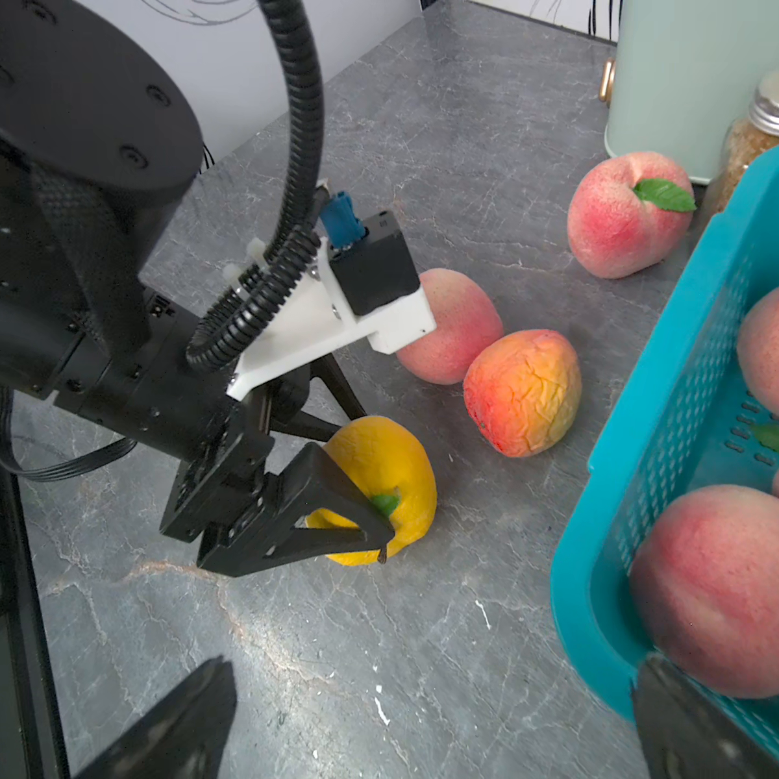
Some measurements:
Is a leftward move in the image the correct choice for getting from the orange peach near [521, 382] to the green leaf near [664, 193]?
No.

In image pixel coordinates, with x growing rightward, does the orange peach have a smaller x value than the green leaf?
Yes.

